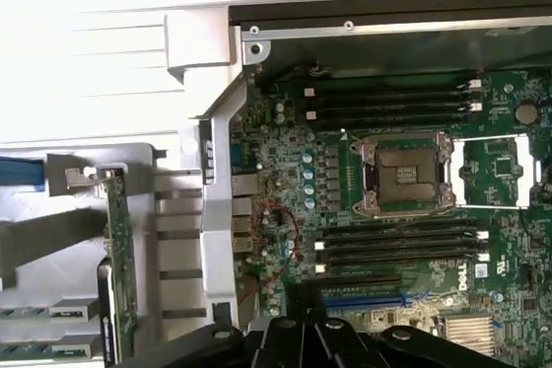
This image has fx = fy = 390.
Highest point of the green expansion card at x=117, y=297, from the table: 8.1 cm
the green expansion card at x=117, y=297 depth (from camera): 30.6 cm
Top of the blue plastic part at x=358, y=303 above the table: 1.9 cm
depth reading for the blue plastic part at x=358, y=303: 36.4 cm
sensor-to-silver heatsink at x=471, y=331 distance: 36.2 cm
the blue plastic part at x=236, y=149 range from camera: 35.3 cm
